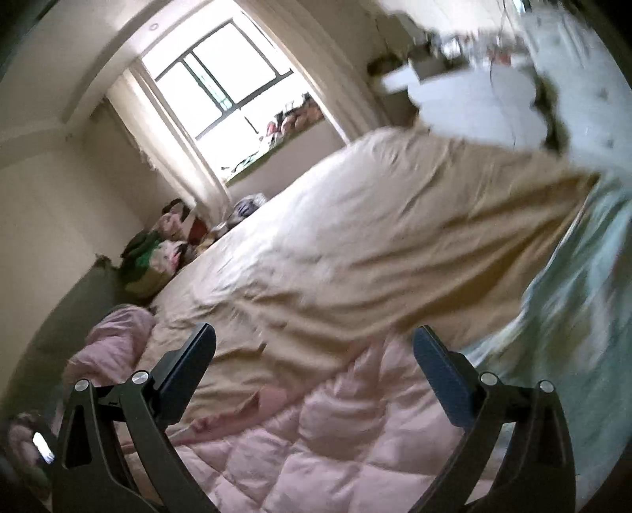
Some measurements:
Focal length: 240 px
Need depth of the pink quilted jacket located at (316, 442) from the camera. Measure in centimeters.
21.9 centimeters

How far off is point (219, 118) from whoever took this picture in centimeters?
242.8 centimeters

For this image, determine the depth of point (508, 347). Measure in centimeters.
16.7 centimeters

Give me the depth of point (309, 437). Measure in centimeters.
23.2 centimeters

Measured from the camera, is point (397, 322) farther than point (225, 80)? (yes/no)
no

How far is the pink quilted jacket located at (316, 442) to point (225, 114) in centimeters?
314.9 centimeters

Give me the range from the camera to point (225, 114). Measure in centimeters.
242.1 centimeters

